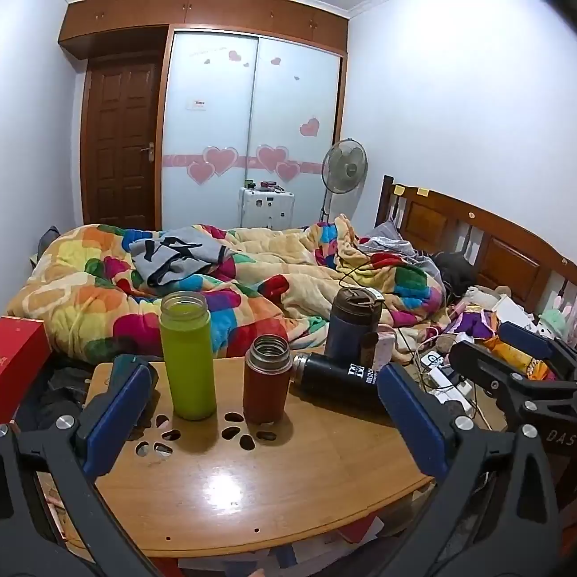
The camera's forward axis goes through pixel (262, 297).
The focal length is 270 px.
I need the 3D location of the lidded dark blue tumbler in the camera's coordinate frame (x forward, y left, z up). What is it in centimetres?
(40.1, -13.2, -6.1)
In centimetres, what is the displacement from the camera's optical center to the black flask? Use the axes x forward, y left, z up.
(38.3, -10.7, -14.3)
